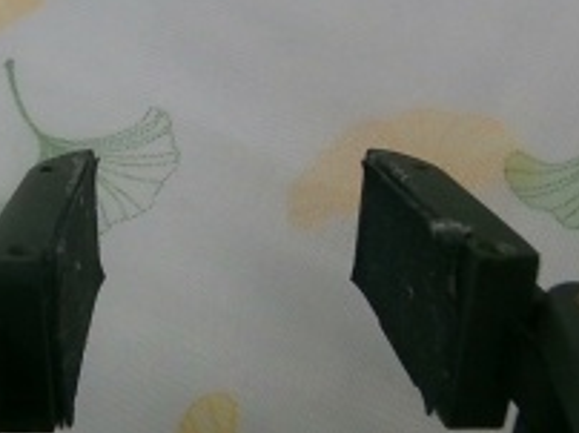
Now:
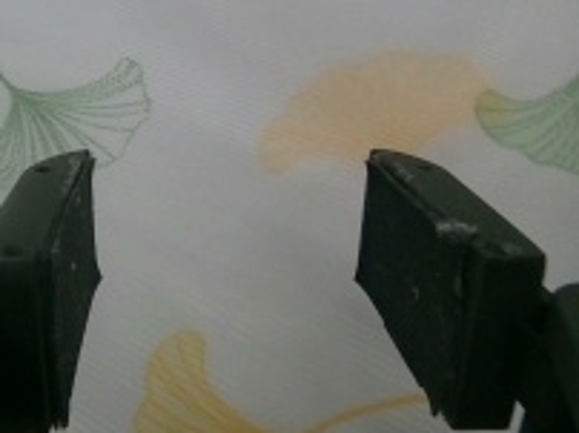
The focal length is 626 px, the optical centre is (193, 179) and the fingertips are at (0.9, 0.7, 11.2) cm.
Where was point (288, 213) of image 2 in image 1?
[314, 268]
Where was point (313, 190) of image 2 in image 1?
[341, 246]
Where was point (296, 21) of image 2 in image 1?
[324, 74]
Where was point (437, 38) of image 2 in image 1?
[465, 96]
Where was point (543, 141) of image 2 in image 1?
[573, 205]
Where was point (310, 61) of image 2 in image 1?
[339, 115]
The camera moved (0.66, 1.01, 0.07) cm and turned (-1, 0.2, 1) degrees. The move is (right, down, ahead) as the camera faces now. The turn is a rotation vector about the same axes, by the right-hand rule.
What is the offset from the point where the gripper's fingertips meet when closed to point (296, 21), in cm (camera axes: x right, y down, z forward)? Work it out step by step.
Same point in image 1: (324, 74)
Lens distortion: small
With the camera's turn undone = (324, 74) rotated by (1, -0.2, -1) degrees = (320, 61)
Parallax in y = 61 - 21 = 40 px
Pixels from centre = 61 - 179 = -118 px
Depth = (focal length * move down - pixels from centre * move ahead) / parallax = (626 * 1.01 - (-118) * 0.07) / 40 = (632.26 - (-8.26)) / 40 = 640.52 / 40 = 16.0 cm
Right of the camera = (x - centre x) * depth / focal length = (296 - 193) * 16.0 / 626 = 2.6 cm
Down from the camera = (y - centre y) * depth / focal length = (21 - 179) * 16.0 / 626 = -4.0 cm
Offset = (right, down, depth) - fingertips = (2.6, -4.0, 16.0) - (0.9, 0.7, 11.2) = (1.7, -4.7, 4.8) cm
Between the fingers? no
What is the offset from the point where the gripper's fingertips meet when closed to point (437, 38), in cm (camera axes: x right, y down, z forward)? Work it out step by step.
Same point in image 1: (465, 96)
Lens distortion: small
With the camera's turn undone = (465, 96) rotated by (1, -0.2, -1) degrees = (462, 80)
Parallax in y = 80 - 38 = 42 px
Pixels from centre = 80 - 179 = -99 px
Depth = (focal length * move down - pixels from centre * move ahead) / parallax = (626 * 1.01 - (-99) * 0.07) / 42 = (632.26 - (-6.93)) / 42 = 639.19 / 42 = 15.2 cm
Right of the camera = (x - centre x) * depth / focal length = (437 - 193) * 15.2 / 626 = 5.9 cm
Down from the camera = (y - centre y) * depth / focal length = (38 - 179) * 15.2 / 626 = -3.4 cm
Offset = (right, down, depth) - fingertips = (5.9, -3.4, 15.2) - (0.9, 0.7, 11.2) = (5.0, -4.1, 4.0) cm
Between the fingers? no
